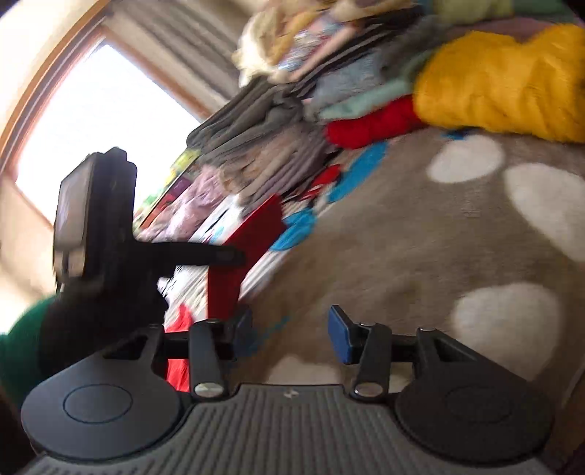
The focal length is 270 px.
* **depth reading for the spot at (393, 265) (cm):** 17.0
* **farther object (the spot at (150, 93) | the spot at (62, 206)):** spot at (150, 93)
* **the spot at (189, 121) depth (cm):** 176.1
